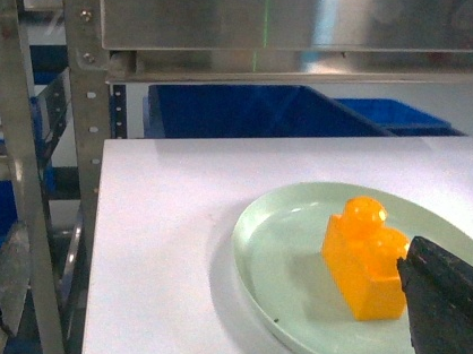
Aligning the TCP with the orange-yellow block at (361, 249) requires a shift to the right.
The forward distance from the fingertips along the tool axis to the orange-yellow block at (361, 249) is 141 mm.
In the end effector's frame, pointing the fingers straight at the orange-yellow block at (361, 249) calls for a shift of 112 mm to the right and 125 mm down.
